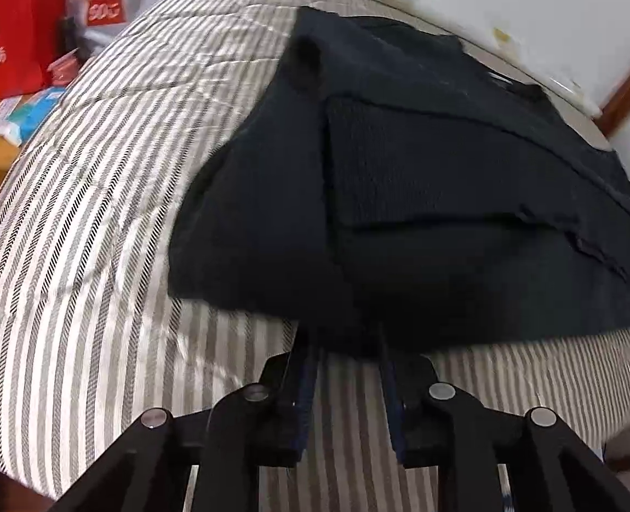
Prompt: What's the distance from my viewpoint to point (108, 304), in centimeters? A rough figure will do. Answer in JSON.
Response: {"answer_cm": 12}

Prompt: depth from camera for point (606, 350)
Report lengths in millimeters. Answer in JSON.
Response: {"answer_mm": 183}

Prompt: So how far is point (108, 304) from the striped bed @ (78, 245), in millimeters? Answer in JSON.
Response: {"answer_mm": 33}

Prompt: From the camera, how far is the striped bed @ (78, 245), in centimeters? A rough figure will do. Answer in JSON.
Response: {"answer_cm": 12}

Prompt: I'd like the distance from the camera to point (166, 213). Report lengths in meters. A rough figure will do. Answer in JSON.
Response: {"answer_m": 0.14}

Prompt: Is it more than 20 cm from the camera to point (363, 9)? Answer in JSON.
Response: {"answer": true}

